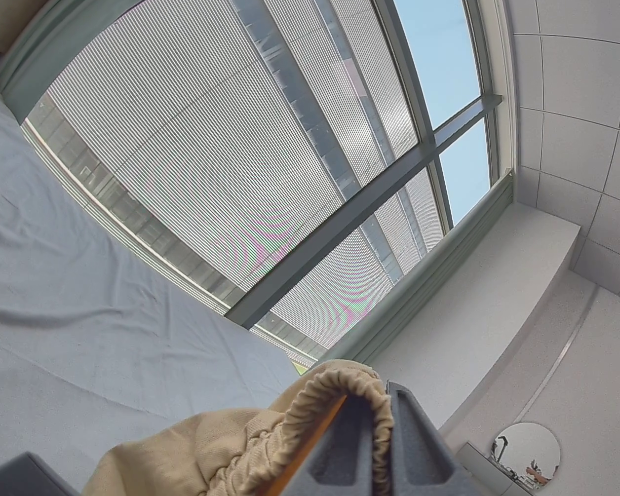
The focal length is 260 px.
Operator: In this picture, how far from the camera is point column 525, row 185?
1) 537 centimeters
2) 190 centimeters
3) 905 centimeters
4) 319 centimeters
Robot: 2
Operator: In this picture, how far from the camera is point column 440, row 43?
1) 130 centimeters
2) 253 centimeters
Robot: 1
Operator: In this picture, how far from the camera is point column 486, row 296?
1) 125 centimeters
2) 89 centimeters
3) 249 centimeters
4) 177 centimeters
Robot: 4
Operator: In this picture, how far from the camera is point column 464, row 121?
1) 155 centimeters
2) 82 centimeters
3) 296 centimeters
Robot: 1
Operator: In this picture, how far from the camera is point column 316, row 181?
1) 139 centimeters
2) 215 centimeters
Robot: 1
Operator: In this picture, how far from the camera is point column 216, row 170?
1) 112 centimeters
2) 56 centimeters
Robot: 1
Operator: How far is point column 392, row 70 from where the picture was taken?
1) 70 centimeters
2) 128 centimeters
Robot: 2
